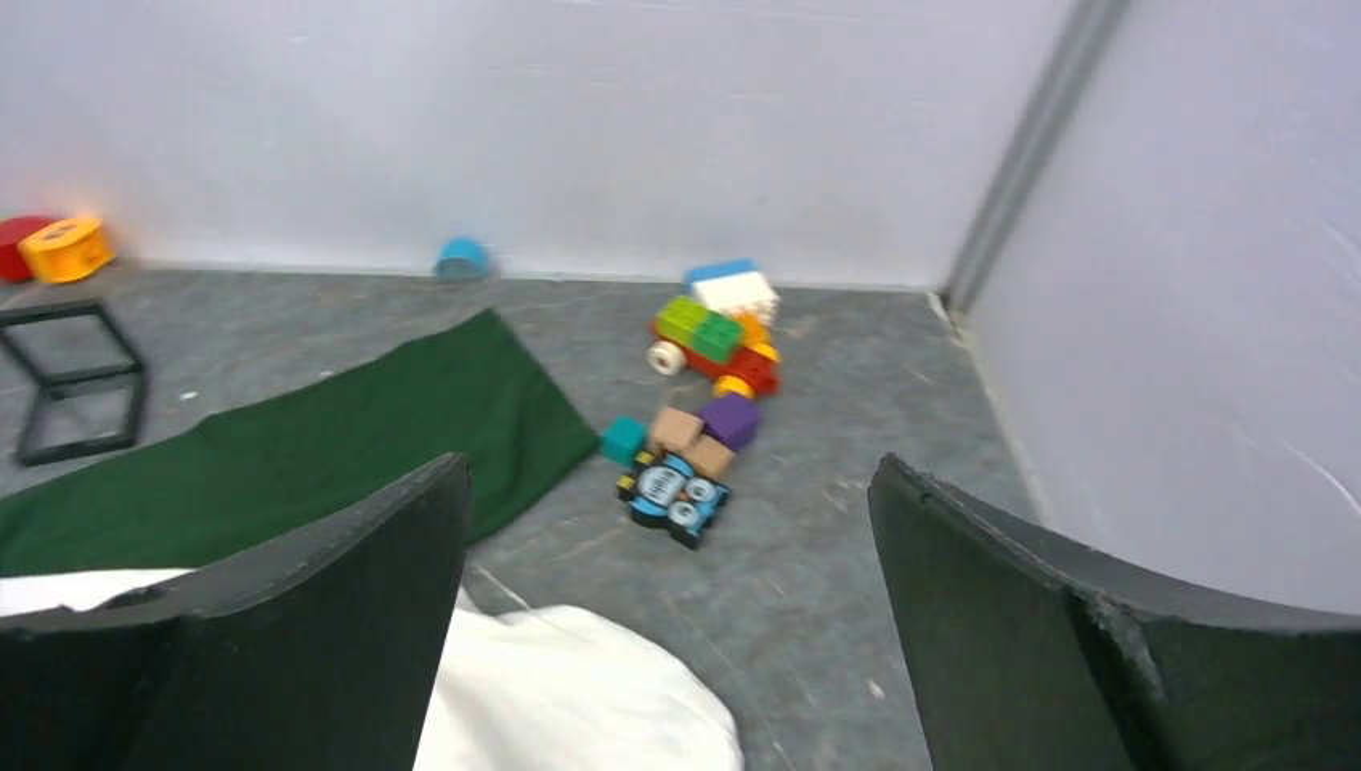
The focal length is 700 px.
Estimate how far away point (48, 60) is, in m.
0.52
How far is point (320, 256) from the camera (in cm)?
64.6
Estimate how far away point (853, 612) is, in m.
0.45
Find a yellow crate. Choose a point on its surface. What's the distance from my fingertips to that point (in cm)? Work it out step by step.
Where the fingertips would meet: at (669, 466), depth ≈ 15.0 cm
Yellow crate: at (68, 252), depth ≈ 58.4 cm
Ahead = object depth - fingertip depth = 58.4 - 15.0 = 43.4 cm
Right of the fingertips ≈ -51.6 cm
Down from the fingertips ≈ -13.1 cm
Distance = √(ahead² + right² + down²) = √(43.4² + (-51.6)² + (-13.1)²) = 68.7 cm
